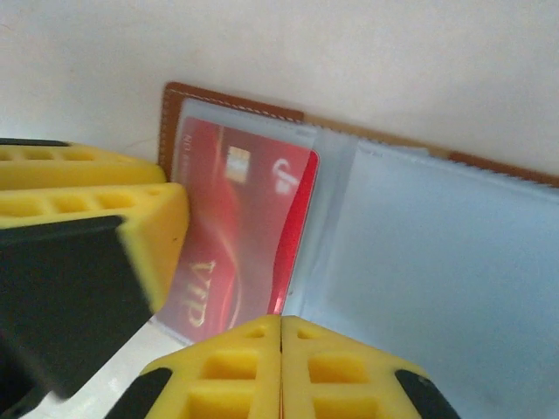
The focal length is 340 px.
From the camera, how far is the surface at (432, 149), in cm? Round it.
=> About 9 cm
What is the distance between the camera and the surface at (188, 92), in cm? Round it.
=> About 13 cm
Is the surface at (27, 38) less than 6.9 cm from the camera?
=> Nope
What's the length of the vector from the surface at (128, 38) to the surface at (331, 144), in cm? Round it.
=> About 9 cm
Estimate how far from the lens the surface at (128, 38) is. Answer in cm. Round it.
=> About 14 cm
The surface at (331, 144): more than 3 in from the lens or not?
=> Yep
